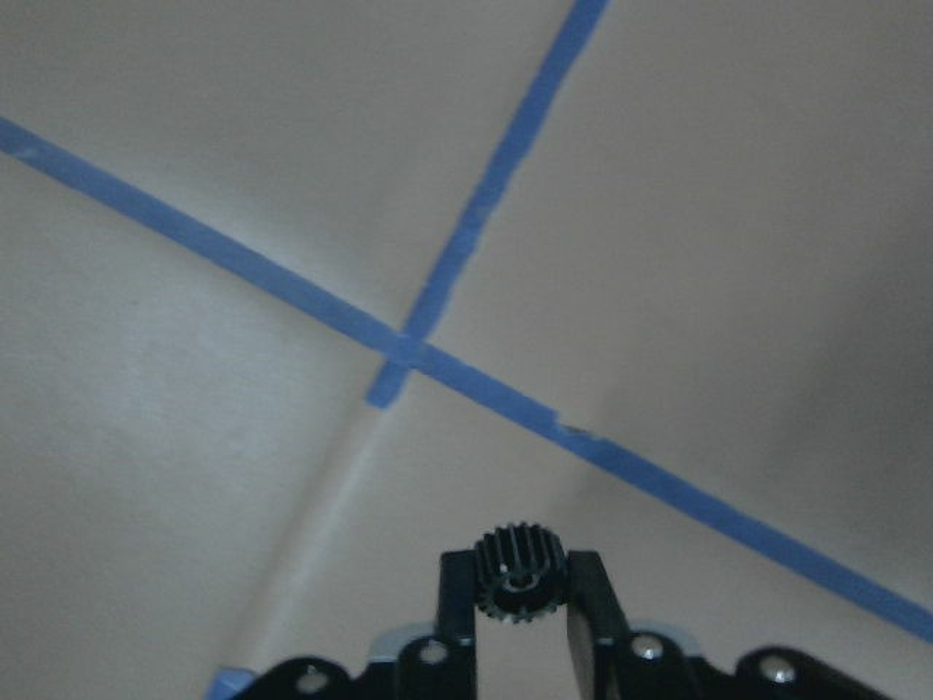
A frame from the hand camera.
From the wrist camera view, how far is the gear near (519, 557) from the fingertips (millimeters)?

18 millimeters.

